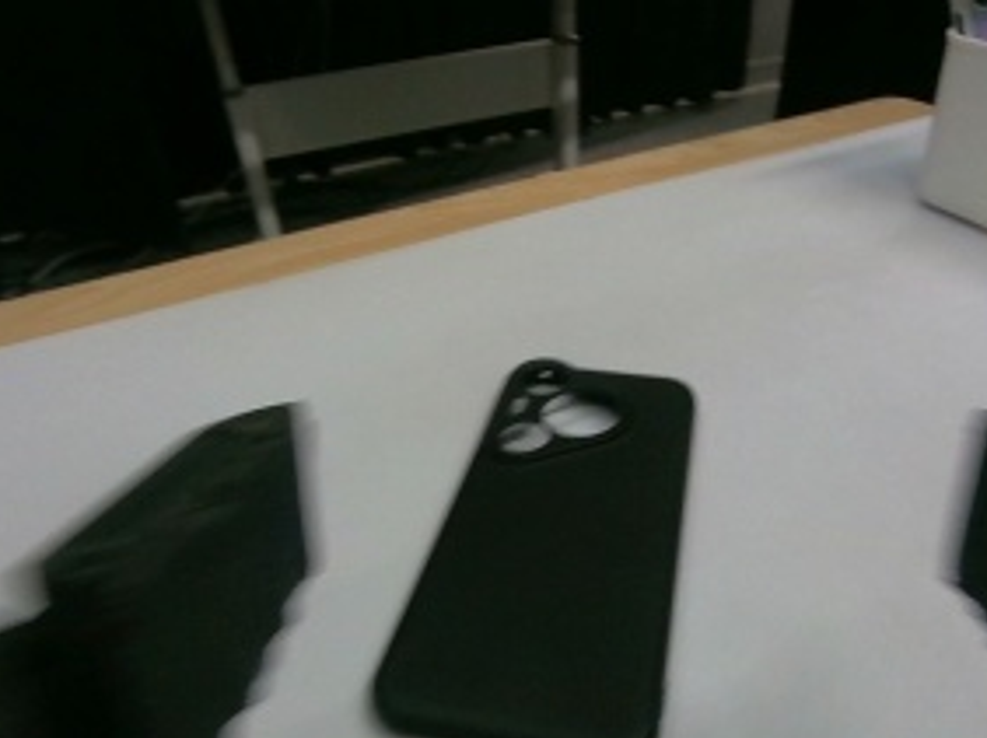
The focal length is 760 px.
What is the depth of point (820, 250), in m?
0.415
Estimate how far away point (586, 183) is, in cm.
54.4
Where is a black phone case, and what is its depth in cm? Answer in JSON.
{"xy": [523, 662], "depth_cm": 20.5}
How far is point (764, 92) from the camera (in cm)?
270.2
